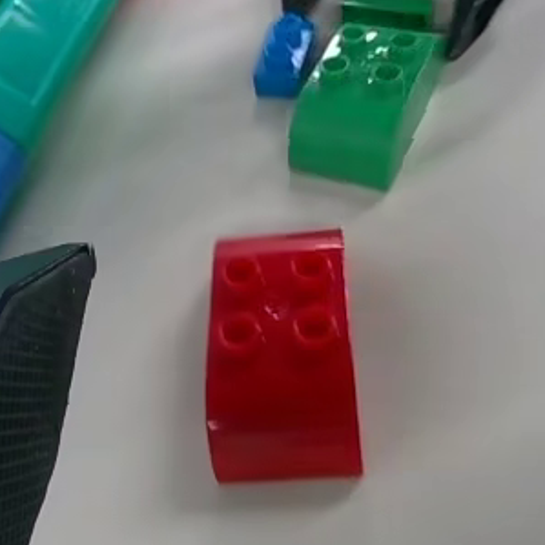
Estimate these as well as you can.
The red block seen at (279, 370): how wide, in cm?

My estimate is 3.1 cm.

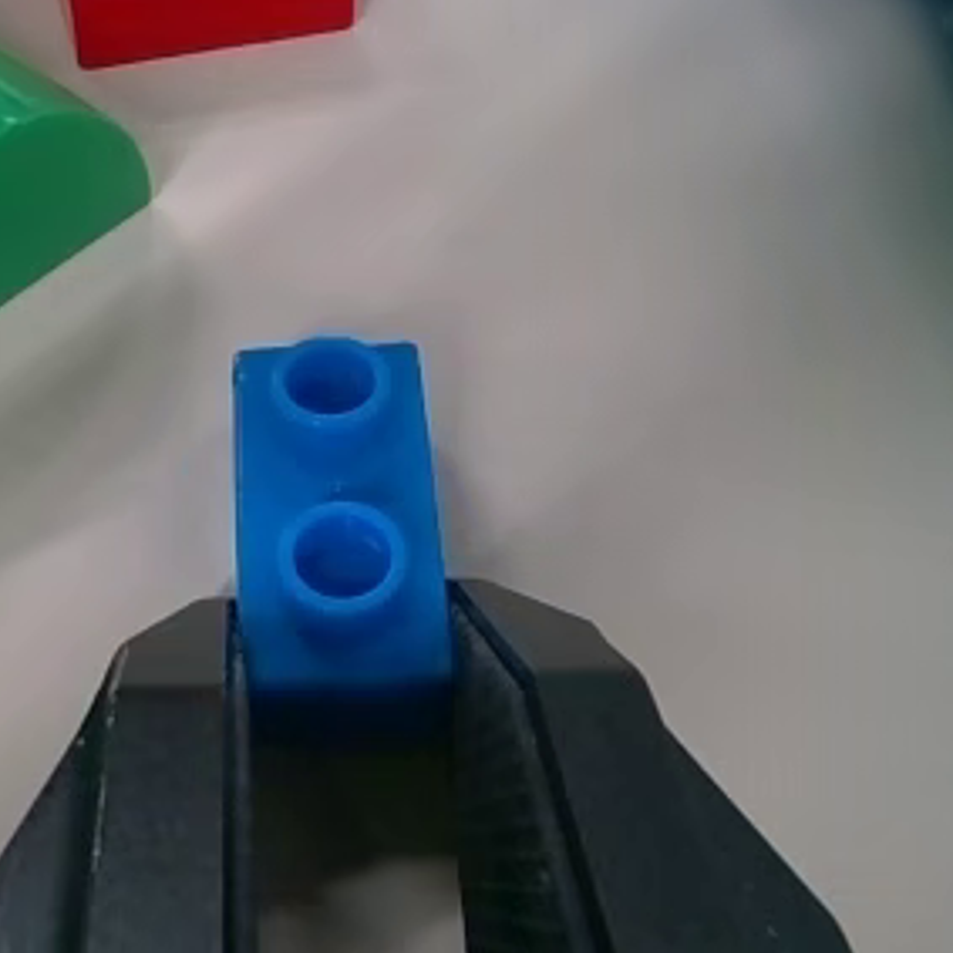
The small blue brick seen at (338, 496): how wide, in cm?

My estimate is 1.4 cm.

